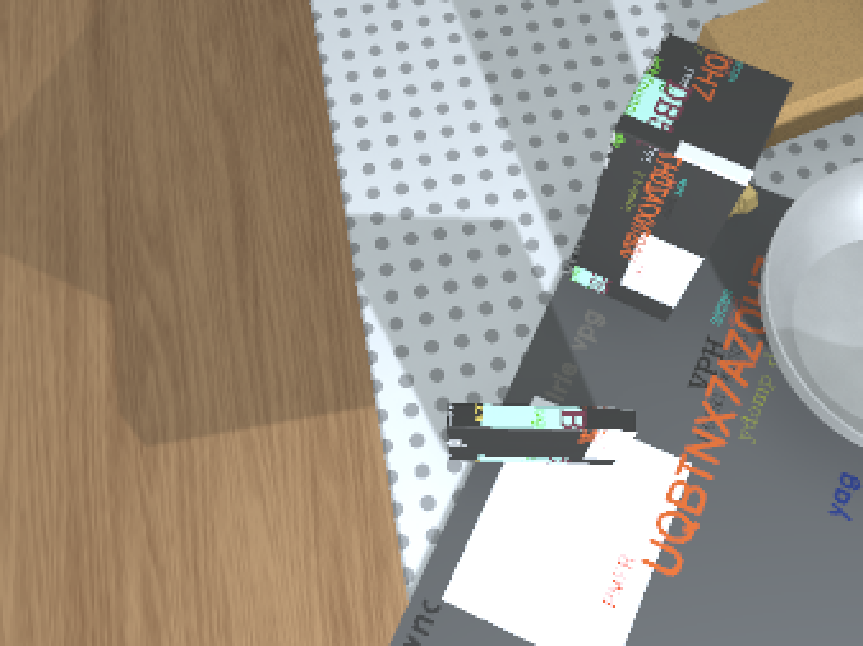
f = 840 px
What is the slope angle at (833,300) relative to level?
About 0 deg

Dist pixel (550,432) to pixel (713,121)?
About 15.9 cm

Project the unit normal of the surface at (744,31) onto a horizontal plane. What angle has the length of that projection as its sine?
About 0 deg

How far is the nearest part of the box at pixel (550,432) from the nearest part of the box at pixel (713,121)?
About 8.1 cm

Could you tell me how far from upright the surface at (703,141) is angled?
About 90 deg

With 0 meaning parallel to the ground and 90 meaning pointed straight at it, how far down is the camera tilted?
About 67 deg

